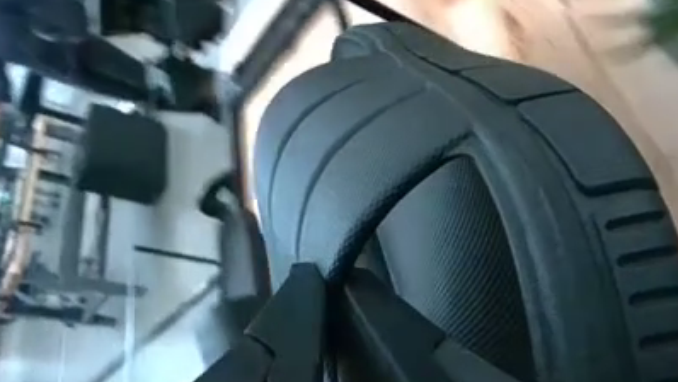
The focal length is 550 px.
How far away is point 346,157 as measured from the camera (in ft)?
0.378

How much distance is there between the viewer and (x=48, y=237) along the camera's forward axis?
3651mm

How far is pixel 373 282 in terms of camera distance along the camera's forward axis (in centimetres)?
9.5

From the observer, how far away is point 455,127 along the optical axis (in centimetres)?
10.8

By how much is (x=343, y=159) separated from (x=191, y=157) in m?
3.622

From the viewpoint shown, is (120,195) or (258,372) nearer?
(258,372)

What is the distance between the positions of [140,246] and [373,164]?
13.585 feet

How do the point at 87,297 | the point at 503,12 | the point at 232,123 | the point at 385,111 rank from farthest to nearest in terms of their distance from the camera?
1. the point at 87,297
2. the point at 232,123
3. the point at 503,12
4. the point at 385,111

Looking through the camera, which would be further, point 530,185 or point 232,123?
point 232,123

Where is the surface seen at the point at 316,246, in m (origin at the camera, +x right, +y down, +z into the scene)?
(-0.005, 0.011, 0.107)

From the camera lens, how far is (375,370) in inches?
2.82

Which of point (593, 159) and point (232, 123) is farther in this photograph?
point (232, 123)

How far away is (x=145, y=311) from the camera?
363.5 centimetres

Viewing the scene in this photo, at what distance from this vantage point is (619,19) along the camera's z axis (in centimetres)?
42.4

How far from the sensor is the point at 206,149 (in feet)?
11.189

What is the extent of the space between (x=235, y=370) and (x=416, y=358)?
0.022 metres

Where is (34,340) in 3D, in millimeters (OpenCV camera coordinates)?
(-2407, 1182, 4132)

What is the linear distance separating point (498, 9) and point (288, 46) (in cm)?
39.6

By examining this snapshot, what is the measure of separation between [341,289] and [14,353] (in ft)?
15.794

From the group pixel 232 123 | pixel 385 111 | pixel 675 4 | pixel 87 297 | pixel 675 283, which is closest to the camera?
pixel 675 283

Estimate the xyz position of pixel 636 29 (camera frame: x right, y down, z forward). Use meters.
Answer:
(0.210, -0.114, 0.412)

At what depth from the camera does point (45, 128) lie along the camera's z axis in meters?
3.836

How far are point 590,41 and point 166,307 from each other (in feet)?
10.816
